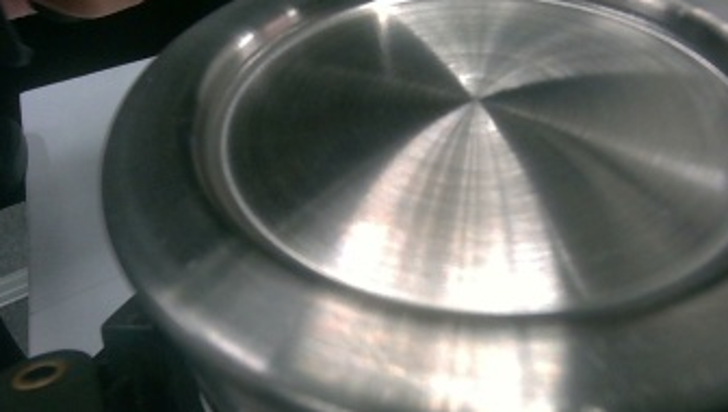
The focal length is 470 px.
From the camera's viewpoint, the farther of point (83, 92) and point (44, 204) is point (83, 92).
The distance from the camera to point (68, 202) comes out to 12 inches.
From the lens, point (118, 98) is about 16 inches away.
The range from the camera to point (109, 276) is 10 inches.
Point (68, 202) and point (118, 98) are 5 inches apart.
